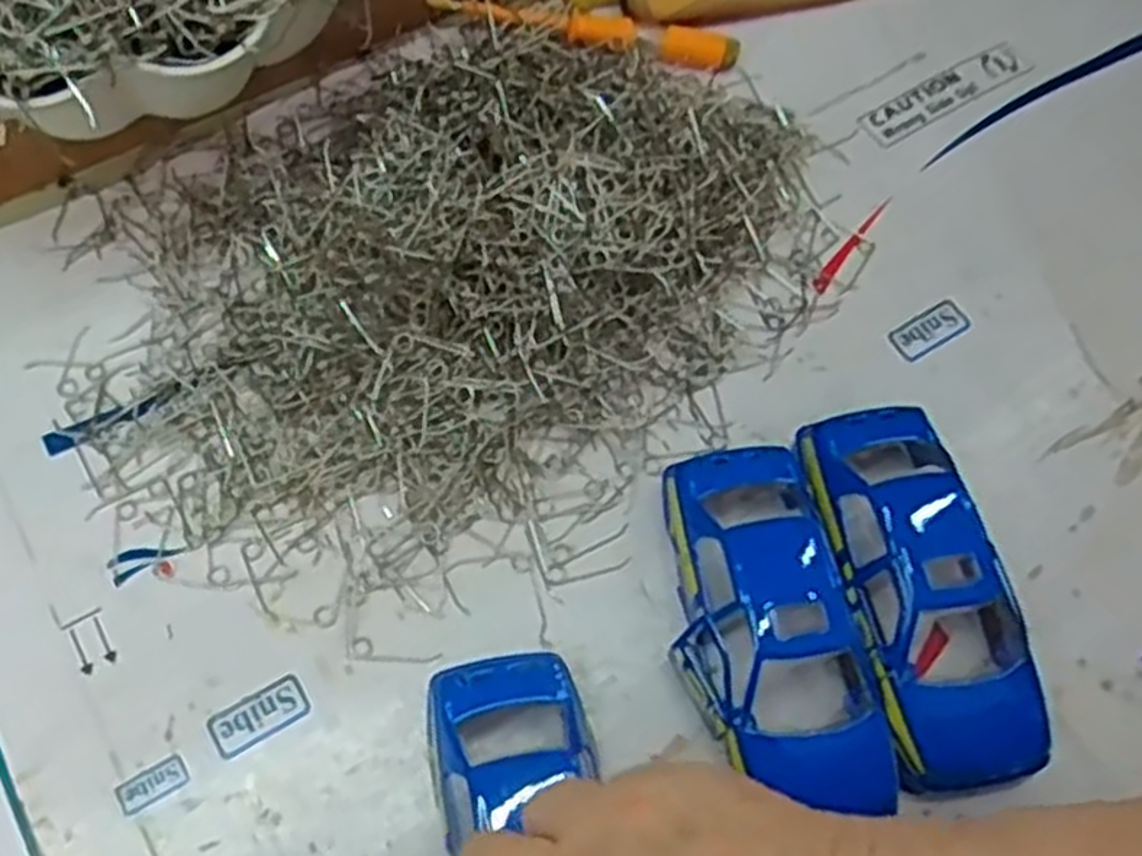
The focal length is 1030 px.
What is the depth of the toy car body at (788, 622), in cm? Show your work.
Edges: (707, 452), (835, 812)
Real span ≈ 12.7 cm
Span in pixels = √((835 - 707)² + (812 - 452)²) = 382 px
Distance = focal length × real span / span in pixels = 1030 × 12.7 / 382 = 34.2 cm
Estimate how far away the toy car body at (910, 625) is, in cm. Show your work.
Edges: (870, 409), (991, 788)
Real span ≈ 13.5 cm
Span in pixels = √((991 - 870)² + (788 - 409)²) = 398 px
Distance = focal length × real span / span in pixels = 1030 × 13.5 / 398 = 34.9 cm
